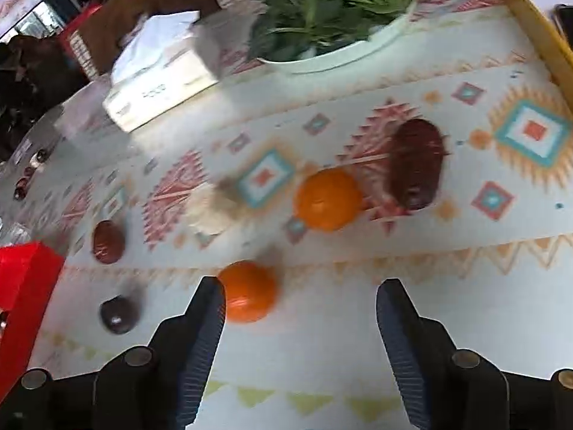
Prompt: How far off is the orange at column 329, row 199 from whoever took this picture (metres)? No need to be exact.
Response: Close to 0.19 m.

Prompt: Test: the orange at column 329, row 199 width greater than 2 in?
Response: nope

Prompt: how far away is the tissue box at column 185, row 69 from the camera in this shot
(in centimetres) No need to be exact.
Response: The tissue box at column 185, row 69 sits about 38 cm away.

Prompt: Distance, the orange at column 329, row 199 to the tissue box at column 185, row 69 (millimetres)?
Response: approx 276 mm

